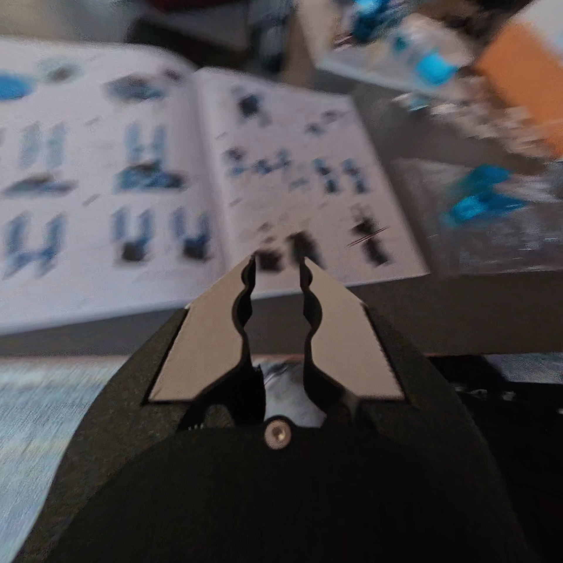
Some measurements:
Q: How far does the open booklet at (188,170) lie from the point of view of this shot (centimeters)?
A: 21.7
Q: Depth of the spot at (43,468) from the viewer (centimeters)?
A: 66.0
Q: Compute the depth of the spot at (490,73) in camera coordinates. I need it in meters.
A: 0.514
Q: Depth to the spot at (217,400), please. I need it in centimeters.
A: 6.5
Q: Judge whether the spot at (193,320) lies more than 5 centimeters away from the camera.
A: Yes.
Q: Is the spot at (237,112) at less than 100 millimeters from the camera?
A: No.
